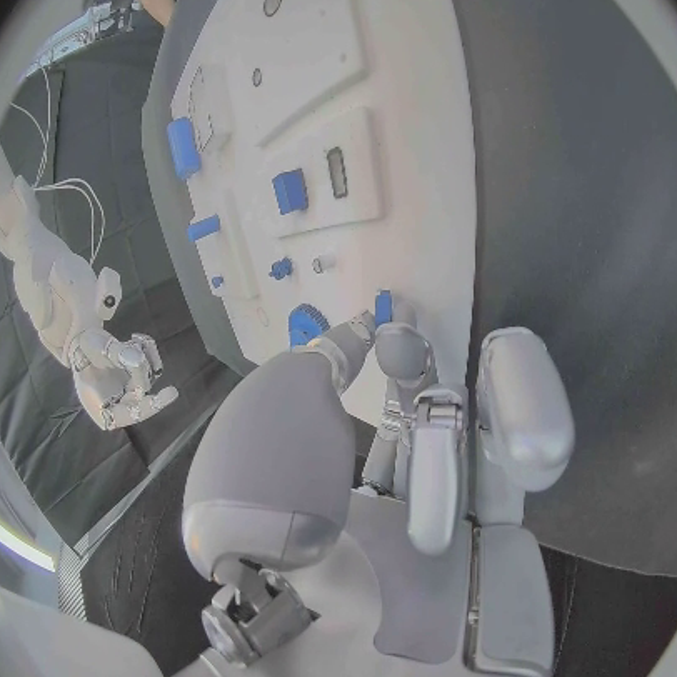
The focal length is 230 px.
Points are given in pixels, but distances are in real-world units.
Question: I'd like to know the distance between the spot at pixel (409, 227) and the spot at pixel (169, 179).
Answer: roughly 49.7 cm

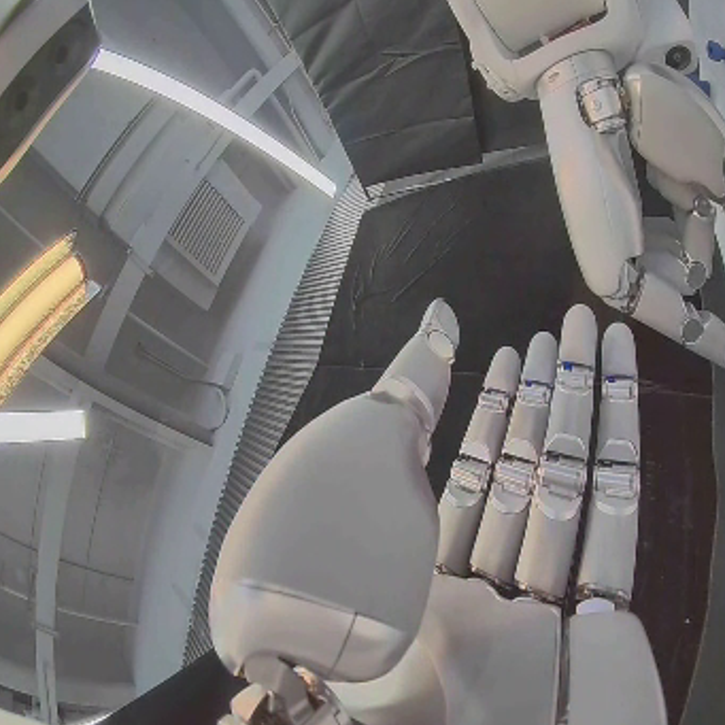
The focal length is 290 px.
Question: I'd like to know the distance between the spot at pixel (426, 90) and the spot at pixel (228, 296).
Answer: roughly 165.7 cm

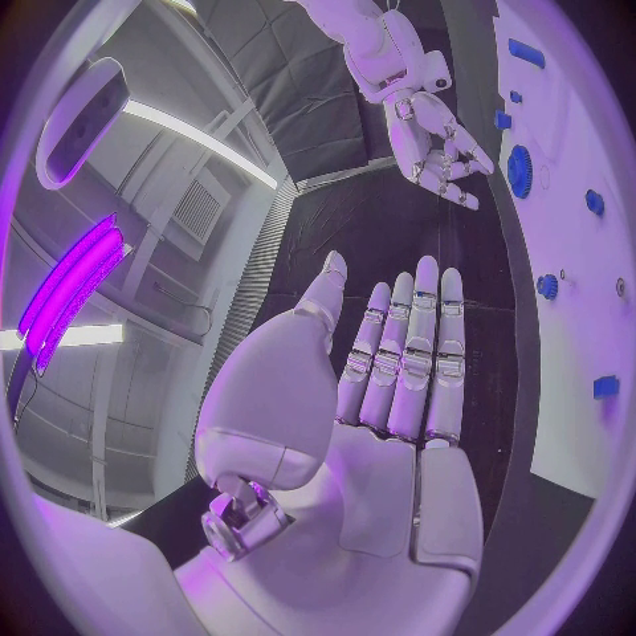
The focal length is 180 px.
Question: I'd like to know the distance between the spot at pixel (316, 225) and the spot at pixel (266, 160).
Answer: roughly 173.3 cm

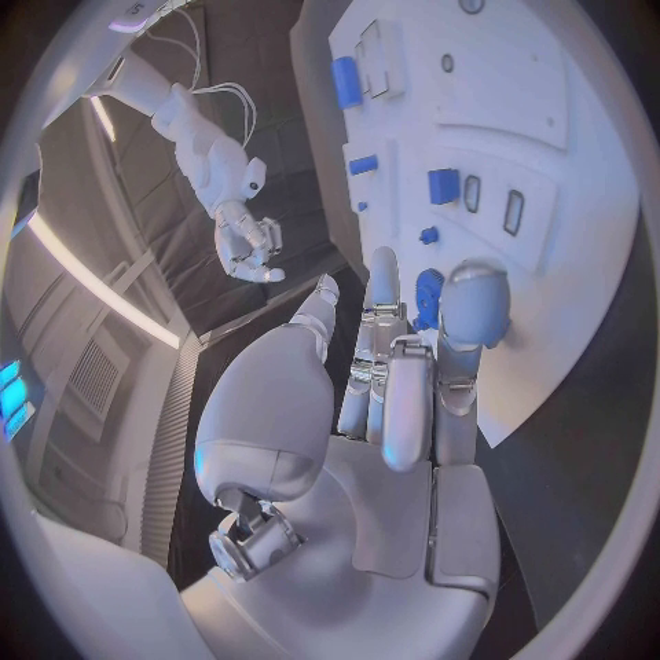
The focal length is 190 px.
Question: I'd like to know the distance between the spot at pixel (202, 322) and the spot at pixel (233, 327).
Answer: roughly 23.1 cm

